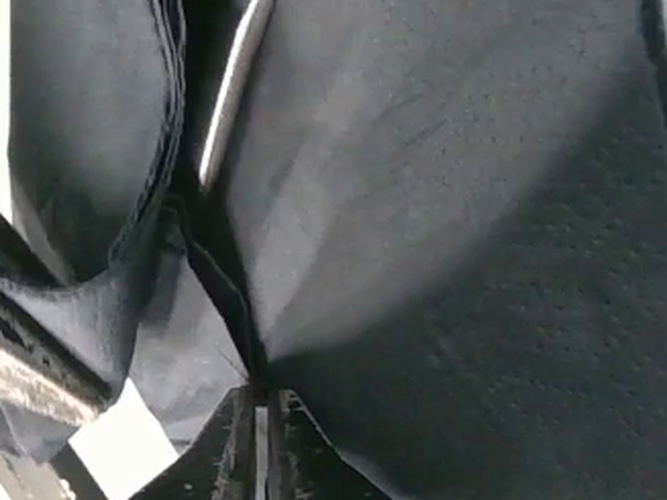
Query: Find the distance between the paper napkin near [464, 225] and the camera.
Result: about 10.0 centimeters
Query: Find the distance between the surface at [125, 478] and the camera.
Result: about 26.0 centimeters
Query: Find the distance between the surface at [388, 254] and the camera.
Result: about 11.2 centimeters
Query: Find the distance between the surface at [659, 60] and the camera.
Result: about 7.6 centimeters
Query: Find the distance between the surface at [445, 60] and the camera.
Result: about 9.3 centimeters
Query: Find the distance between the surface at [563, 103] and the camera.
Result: about 8.5 centimeters
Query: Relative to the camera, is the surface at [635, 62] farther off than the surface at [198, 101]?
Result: no
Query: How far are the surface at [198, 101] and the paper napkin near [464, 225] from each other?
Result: about 5.1 centimeters
